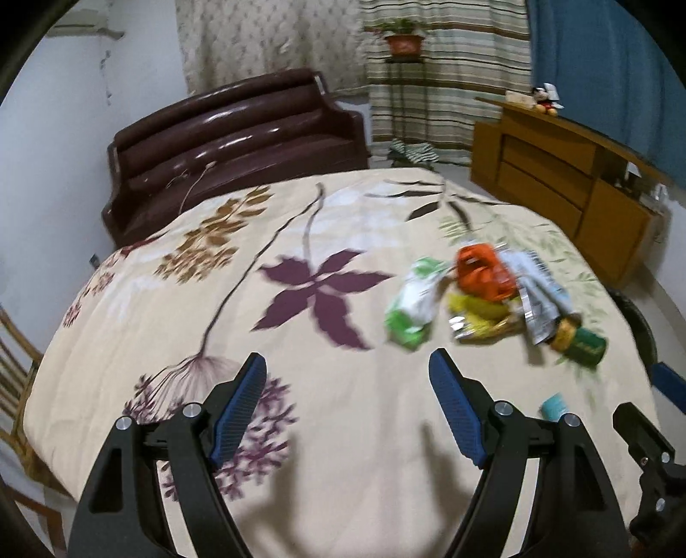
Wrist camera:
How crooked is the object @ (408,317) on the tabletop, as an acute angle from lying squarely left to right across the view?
58 degrees
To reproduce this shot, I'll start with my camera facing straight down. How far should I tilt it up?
48 degrees
